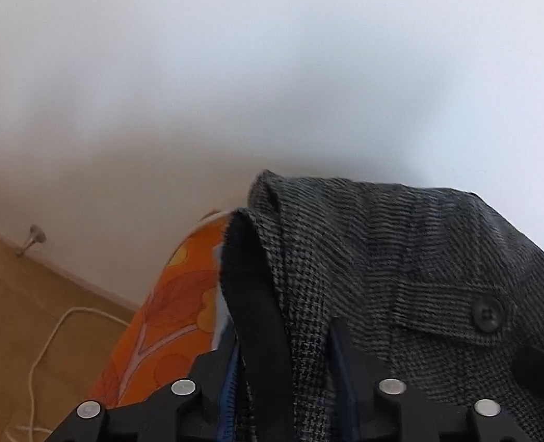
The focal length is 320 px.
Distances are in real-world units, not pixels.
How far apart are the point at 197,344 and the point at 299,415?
13.9 cm

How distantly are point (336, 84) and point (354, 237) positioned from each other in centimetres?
14.3

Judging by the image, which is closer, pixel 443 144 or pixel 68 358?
pixel 443 144

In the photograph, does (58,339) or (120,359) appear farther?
(58,339)

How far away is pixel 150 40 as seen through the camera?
237 mm

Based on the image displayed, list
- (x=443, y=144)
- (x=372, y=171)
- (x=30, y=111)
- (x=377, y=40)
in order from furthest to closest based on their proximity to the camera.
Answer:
(x=30, y=111) → (x=372, y=171) → (x=443, y=144) → (x=377, y=40)

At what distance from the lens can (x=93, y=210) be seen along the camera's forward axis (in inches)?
17.03

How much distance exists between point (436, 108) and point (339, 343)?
0.665ft

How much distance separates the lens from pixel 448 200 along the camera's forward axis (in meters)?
0.15

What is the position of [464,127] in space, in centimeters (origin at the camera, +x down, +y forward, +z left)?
(-7.7, 21.2, -15.1)

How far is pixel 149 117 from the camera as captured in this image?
29.4 cm

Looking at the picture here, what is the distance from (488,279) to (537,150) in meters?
0.17

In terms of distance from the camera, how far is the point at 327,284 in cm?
11.5

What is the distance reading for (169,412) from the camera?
63 millimetres

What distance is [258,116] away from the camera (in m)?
0.26

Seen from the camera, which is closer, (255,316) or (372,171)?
(255,316)

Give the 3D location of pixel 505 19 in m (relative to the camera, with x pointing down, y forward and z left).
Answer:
(-0.147, 0.146, -0.161)

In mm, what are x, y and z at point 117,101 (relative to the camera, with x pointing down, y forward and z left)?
(-127, 290, 162)

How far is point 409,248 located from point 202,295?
163 mm

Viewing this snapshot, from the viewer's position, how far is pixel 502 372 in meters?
0.10

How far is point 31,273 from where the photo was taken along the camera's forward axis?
631mm

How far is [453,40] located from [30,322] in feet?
2.77

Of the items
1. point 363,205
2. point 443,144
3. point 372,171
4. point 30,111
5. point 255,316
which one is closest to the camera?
point 255,316
